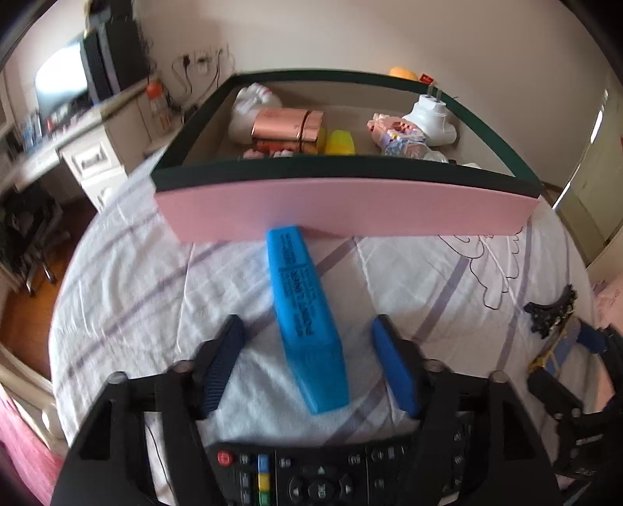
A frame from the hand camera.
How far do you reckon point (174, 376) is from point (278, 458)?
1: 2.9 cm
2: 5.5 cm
2: 5.5 cm
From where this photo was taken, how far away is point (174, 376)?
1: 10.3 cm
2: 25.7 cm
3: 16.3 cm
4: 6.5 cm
4: 6.5 cm
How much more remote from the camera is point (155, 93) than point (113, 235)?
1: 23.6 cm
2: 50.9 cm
2: 50.9 cm
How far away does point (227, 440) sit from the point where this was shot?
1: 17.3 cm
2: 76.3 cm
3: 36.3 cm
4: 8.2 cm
4: 8.2 cm
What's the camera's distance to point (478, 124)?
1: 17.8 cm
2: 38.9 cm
1: 17.8 cm
